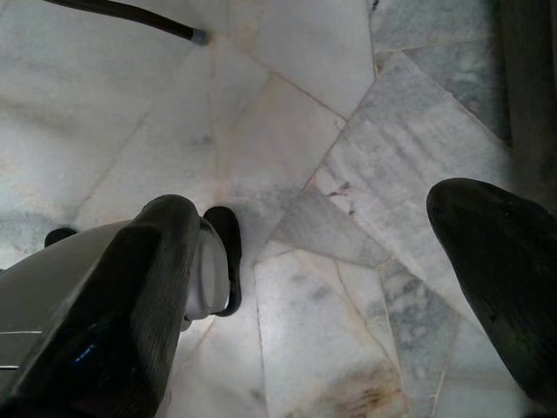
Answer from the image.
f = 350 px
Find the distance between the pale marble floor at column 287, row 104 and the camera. Approximately 61.9 cm.
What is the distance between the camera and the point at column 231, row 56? Roughly 61.6 cm.
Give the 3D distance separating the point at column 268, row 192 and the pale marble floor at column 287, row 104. It comes to 16.1 cm.
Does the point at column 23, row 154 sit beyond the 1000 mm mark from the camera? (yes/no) No.
